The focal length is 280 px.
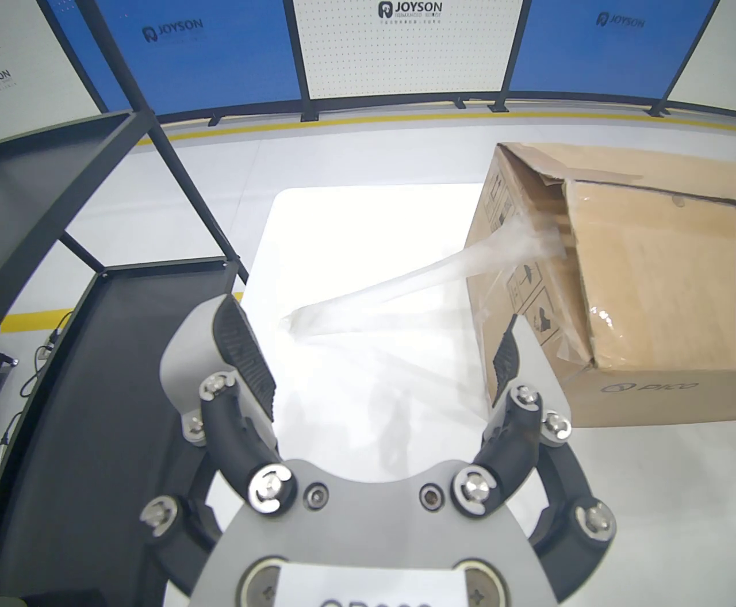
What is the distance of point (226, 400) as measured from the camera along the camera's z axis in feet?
0.245

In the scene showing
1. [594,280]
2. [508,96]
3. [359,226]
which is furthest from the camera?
[508,96]

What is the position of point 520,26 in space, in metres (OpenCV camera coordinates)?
(0.973, -1.870, 1.683)

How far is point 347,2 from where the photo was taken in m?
1.548

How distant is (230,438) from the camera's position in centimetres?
6.7

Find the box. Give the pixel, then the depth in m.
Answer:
(621, 275), 0.154 m

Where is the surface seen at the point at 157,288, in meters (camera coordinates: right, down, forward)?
(-0.533, -0.037, 0.652)

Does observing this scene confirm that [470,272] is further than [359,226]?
No

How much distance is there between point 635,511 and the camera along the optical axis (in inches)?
8.87

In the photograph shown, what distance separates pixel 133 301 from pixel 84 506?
42.2cm

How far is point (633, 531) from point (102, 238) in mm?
2010

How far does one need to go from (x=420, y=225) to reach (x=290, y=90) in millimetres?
2124

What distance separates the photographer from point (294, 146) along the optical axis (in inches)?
71.43

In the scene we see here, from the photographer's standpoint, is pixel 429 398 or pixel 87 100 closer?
pixel 429 398

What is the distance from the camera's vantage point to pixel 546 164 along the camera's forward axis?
7.85 inches

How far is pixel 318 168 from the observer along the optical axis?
165.8 cm

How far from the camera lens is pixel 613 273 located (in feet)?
0.504

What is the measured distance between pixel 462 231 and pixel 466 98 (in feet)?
7.384
